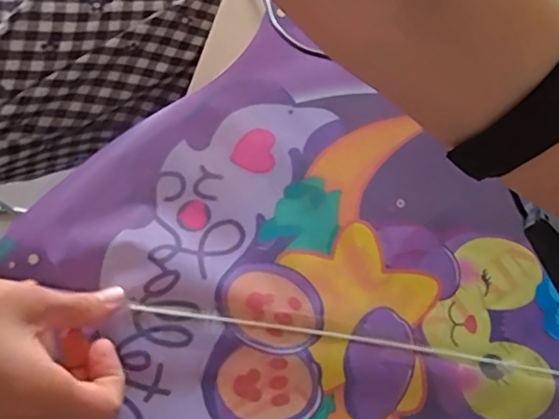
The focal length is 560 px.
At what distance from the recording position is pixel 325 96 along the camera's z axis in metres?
0.393

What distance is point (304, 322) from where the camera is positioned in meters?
0.338

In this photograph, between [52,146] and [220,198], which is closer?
[220,198]

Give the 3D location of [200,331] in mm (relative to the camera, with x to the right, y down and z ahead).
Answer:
(-46, 72, 341)

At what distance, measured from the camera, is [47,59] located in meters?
0.427

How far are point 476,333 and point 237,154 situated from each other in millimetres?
194

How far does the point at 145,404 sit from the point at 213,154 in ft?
0.527

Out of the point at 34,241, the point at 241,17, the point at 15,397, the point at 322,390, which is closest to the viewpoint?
the point at 15,397

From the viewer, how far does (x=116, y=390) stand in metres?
0.307

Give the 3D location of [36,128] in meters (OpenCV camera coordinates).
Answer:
(-0.178, -0.060, 0.443)

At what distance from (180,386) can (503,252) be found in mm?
214

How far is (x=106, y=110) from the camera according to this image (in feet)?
1.508

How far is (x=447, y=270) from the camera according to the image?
1.128 ft

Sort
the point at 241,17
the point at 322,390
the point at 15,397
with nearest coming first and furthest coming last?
1. the point at 15,397
2. the point at 322,390
3. the point at 241,17

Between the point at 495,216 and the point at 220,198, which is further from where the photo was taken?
the point at 220,198

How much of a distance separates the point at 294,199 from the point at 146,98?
0.179m

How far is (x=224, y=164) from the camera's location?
0.382 meters

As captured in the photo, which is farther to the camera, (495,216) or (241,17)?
(241,17)

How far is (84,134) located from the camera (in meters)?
0.471

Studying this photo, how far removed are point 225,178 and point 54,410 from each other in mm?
168

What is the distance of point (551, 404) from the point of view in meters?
0.310

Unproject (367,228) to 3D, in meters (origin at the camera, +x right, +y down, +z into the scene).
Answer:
(0.058, 0.013, 0.358)

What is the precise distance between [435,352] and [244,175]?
167 millimetres
